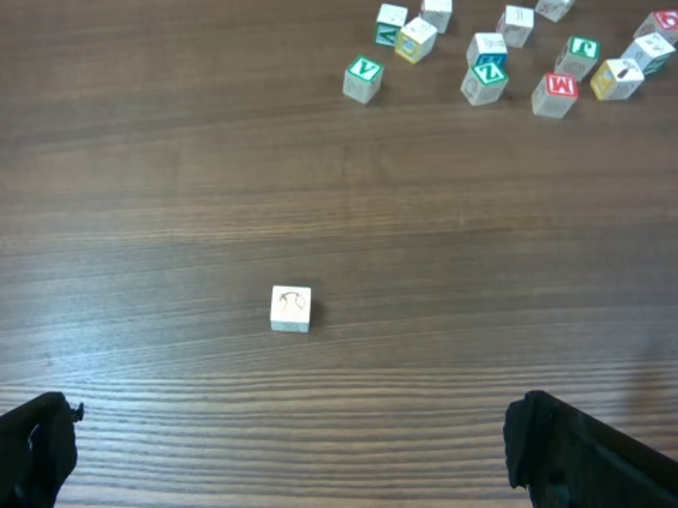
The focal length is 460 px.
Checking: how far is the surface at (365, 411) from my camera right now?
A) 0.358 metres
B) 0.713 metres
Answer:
A)
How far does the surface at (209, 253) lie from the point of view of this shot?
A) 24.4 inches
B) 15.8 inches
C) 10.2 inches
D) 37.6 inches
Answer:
B)
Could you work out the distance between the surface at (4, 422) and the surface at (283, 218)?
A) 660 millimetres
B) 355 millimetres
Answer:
B)
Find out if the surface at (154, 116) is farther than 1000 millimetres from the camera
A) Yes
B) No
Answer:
B)
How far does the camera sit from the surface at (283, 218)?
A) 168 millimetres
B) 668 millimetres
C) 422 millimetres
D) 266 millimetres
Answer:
C)
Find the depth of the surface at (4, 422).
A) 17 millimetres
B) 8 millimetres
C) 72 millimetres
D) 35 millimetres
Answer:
C)
